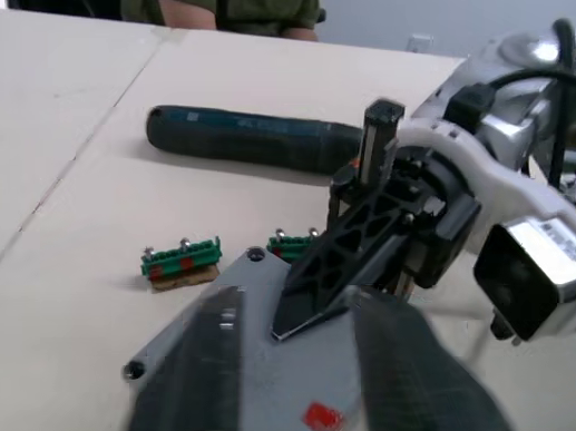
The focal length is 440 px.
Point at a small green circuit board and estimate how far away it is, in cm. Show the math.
Position in the image: (173, 262)
Endpoints: (142, 270), (220, 250)
Span in the image = sqrt((220 - 142)^2 + (270 - 250)^2) = 81 px
Actual span: about 4.8 cm
Depth = focal length * actual span / span in the image = 440 * 4.8 / 81 = 26.1 cm
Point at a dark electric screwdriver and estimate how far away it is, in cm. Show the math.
Position in the image: (203, 133)
Endpoints: (250, 162), (255, 115)
Span in the image = sqrt((255 - 250)^2 + (162 - 115)^2) = 47 px
Actual span: about 3.6 cm
Depth = focal length * actual span / span in the image = 440 * 3.6 / 47 = 33.7 cm
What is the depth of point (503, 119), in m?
0.20
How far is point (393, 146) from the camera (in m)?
0.17
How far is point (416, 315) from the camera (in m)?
0.08
